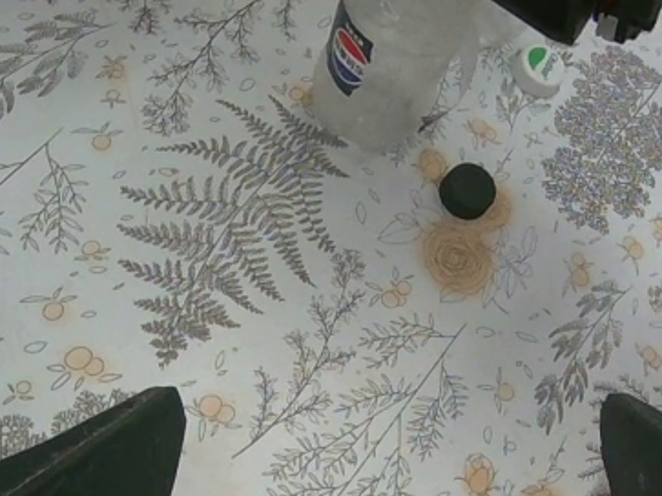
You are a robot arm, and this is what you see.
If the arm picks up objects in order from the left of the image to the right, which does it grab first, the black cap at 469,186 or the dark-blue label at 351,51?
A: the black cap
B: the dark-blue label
B
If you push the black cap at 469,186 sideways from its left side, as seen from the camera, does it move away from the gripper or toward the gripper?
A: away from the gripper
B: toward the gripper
A
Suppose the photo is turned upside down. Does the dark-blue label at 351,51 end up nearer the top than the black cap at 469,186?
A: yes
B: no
B
